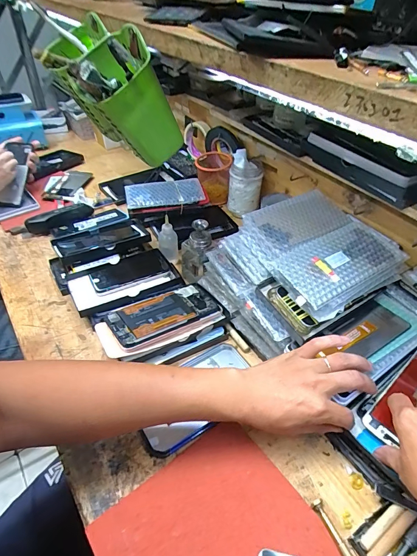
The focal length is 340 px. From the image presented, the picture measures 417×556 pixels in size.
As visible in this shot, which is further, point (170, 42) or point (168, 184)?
point (168, 184)

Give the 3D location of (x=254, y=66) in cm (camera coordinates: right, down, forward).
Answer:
(3.3, -15.2, 24.3)

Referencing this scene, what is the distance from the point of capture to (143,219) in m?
0.75

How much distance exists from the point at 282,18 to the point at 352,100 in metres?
0.08

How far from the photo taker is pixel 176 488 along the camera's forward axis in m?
0.38

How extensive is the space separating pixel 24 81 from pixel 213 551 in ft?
5.27

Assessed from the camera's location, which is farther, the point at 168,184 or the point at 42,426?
the point at 168,184

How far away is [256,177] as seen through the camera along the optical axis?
725 mm

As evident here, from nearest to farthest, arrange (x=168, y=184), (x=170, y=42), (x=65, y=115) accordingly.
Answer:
(x=170, y=42) → (x=168, y=184) → (x=65, y=115)

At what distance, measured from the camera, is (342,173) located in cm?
51.0

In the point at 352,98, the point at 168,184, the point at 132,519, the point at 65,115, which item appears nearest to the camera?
the point at 352,98

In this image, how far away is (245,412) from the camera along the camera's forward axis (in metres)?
0.37

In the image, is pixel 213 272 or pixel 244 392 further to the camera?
pixel 213 272

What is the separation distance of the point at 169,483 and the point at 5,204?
2.204 feet

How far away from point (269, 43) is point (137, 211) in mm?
548

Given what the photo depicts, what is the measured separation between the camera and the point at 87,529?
35.2 cm

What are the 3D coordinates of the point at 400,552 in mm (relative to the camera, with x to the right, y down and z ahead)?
(194, 277, 343)

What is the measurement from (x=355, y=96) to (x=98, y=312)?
46.6 centimetres

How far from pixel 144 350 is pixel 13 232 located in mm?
429

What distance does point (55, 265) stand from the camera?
62.1 centimetres

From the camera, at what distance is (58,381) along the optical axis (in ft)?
1.05

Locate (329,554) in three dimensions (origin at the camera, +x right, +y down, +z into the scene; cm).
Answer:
(12.3, 27.9, 34.3)

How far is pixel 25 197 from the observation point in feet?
2.54
